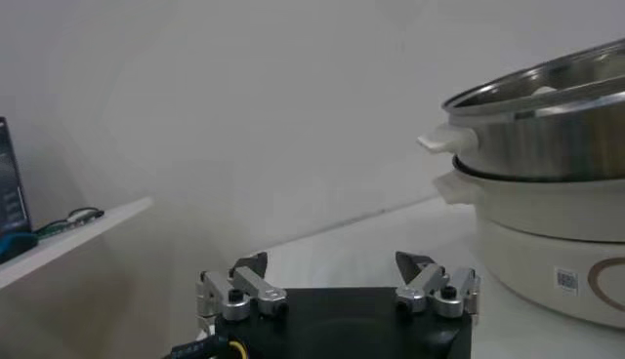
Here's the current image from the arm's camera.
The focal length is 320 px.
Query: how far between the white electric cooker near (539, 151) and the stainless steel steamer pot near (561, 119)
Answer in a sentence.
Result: Measured point to point, the white electric cooker near (539, 151) and the stainless steel steamer pot near (561, 119) are 1.2 inches apart.
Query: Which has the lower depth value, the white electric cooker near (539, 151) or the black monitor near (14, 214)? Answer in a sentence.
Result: Weighing the white electric cooker near (539, 151) against the black monitor near (14, 214) for camera distance, the nearer is the white electric cooker.
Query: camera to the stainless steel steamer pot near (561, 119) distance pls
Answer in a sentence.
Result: From where the picture was taken, the stainless steel steamer pot near (561, 119) is about 9.3 inches away.
